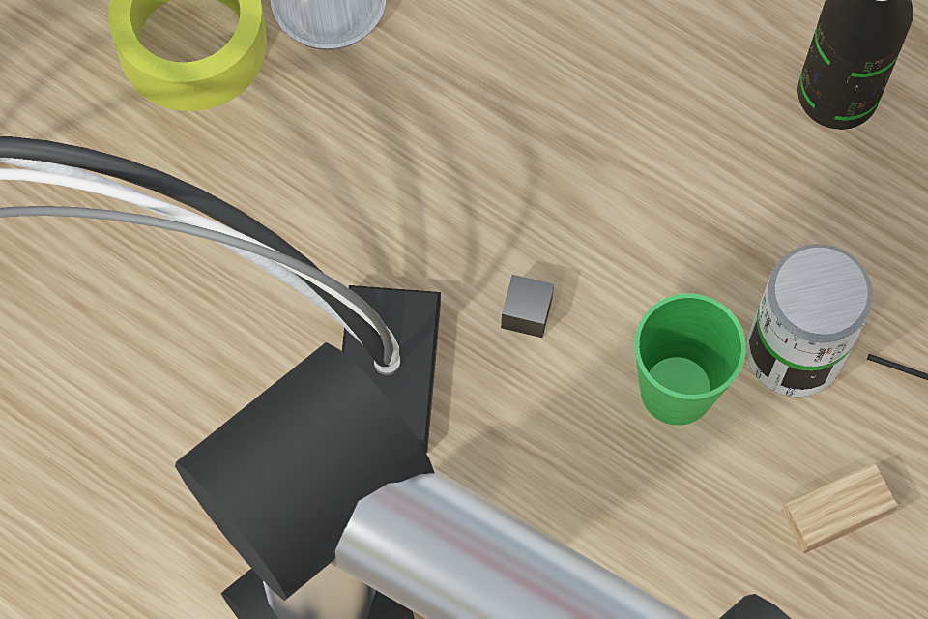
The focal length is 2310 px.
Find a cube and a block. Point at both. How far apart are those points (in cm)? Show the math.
Cube: pixel (527, 306), depth ≈ 154.6 cm
Block: pixel (839, 508), depth ≈ 150.7 cm
Gap across the image ≈ 24.1 cm
Depth gap = 154.6 − 150.7 = 3.9 cm
Straight-line distance = √(gap across the image² + depth gap²) = √(24.1² + 3.9²) = 24.4 cm
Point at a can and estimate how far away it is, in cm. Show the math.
Position in the image: (808, 319)
Opposite edges: (761, 301), (856, 339)
Size in the image = √((856 − 761)² + (339 − 301)²) = 102 px
True size ≈ 6.4 cm
Depth = focal length × true size ÷ size in the image = 2310 × 6.4 ÷ 102 = 144.9 cm
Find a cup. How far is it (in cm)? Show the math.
Position in the image: (686, 356)
Opposite edges: (643, 400), (725, 306)
Size in the image = √((725 − 643)² + (400 − 306)²) = 125 px
True size ≈ 8.5 cm
Depth = focal length × true size ÷ size in the image = 2310 × 8.5 ÷ 125 = 157.1 cm
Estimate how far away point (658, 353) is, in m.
1.546
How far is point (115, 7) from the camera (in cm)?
159.8
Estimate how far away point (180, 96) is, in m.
1.601
